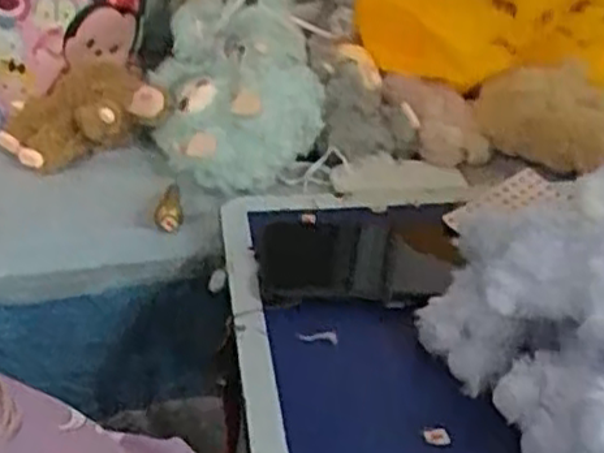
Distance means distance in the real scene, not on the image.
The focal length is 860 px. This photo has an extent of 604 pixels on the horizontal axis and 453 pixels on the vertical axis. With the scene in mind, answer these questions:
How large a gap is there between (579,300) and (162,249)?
29.3 cm

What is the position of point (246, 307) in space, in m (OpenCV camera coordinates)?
(-0.034, 0.050, 0.530)

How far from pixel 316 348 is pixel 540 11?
35.0 centimetres

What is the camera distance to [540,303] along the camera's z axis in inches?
17.99

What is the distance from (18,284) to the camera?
59.8 cm

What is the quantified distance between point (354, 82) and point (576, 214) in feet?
1.007

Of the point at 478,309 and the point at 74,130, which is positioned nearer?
the point at 478,309

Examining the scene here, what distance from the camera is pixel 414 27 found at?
728 millimetres

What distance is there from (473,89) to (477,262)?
258 millimetres

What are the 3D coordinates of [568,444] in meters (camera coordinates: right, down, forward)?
(0.132, 0.108, 0.423)

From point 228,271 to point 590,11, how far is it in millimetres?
381

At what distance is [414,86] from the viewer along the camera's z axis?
71.0 cm

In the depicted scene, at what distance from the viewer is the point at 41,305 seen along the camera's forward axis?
610 mm

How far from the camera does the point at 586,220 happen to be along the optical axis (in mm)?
434

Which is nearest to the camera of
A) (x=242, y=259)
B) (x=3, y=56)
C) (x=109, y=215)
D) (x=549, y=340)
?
(x=549, y=340)

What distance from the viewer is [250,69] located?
0.676 metres

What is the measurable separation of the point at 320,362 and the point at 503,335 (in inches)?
4.12

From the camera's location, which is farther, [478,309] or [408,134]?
[408,134]

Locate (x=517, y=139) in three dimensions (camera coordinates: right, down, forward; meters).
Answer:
(0.181, -0.073, 0.718)

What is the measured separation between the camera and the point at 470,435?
46.0 centimetres

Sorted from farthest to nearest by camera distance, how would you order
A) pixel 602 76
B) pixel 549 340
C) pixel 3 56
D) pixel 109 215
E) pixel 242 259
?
pixel 602 76, pixel 3 56, pixel 109 215, pixel 242 259, pixel 549 340

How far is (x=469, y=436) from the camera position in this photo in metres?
0.459
